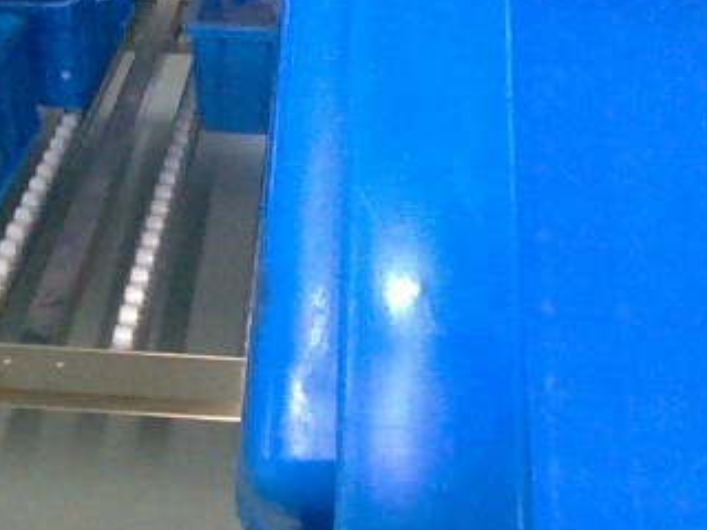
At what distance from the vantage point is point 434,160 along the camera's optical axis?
0.076 m

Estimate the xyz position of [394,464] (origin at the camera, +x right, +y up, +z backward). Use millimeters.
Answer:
(3, -15, -68)

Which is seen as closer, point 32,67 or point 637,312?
point 637,312

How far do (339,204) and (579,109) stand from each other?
0.666ft

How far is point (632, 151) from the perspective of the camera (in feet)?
0.881

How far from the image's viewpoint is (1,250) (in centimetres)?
107.8

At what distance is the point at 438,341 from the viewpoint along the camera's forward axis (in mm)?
71

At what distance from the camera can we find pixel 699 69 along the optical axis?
0.918 ft

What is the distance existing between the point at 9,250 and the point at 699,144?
37.96 inches

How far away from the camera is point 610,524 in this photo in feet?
0.721

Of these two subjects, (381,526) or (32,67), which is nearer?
(381,526)

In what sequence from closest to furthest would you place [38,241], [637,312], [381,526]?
[381,526] < [637,312] < [38,241]

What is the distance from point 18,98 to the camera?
1210mm

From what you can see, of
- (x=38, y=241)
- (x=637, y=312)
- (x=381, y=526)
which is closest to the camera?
(x=381, y=526)

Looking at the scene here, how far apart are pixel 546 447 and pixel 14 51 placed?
112.8 centimetres

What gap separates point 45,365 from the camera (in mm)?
905

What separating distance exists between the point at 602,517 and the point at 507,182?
16.7 centimetres

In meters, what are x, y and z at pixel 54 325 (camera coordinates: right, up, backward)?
(-0.324, -0.066, -0.951)

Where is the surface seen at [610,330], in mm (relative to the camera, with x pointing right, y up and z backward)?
(70, -18, -247)

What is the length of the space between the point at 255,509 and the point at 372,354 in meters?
0.017

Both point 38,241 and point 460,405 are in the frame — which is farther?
point 38,241

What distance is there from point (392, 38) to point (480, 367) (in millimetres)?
30

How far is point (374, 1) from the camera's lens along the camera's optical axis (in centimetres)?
8.1
